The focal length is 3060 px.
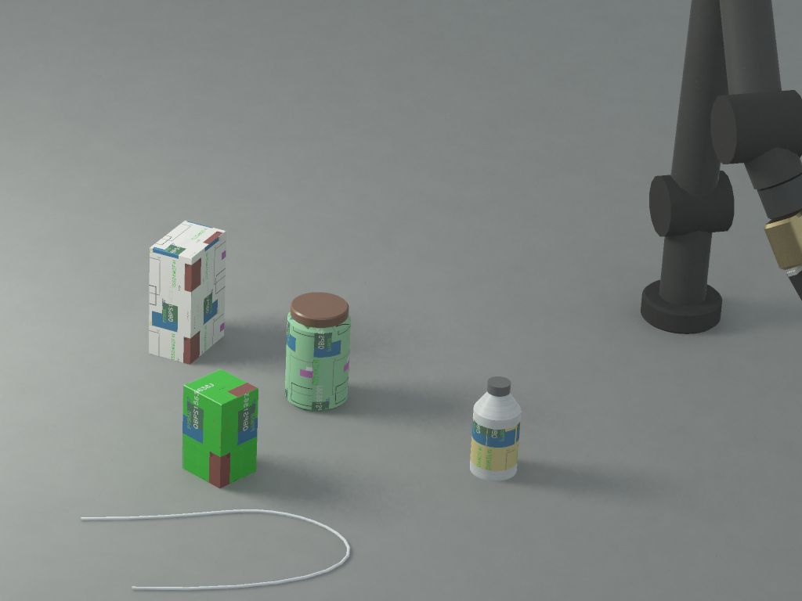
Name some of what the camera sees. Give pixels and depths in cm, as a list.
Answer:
- jar (317, 351): 403.9 cm

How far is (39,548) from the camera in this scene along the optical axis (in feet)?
12.32

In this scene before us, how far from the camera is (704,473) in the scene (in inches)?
157.07

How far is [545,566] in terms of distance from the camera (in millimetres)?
3773

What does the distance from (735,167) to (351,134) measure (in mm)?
613

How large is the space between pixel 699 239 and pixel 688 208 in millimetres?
60

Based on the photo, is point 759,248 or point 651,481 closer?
point 651,481

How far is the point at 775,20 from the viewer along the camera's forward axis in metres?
5.40

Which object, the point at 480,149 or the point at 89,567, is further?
the point at 480,149

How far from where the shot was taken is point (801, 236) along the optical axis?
377.6 centimetres

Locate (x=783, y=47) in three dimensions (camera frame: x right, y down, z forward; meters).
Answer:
(0.661, -0.438, 5.292)

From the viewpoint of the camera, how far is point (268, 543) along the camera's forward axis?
3790 millimetres

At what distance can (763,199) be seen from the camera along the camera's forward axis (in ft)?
12.49

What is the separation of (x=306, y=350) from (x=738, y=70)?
2.246ft

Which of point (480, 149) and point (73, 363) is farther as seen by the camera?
point (480, 149)

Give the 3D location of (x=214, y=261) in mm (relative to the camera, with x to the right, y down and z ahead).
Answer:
(-254, -53, 4180)

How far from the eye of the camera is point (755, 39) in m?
3.84

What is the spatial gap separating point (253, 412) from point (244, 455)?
0.06 metres
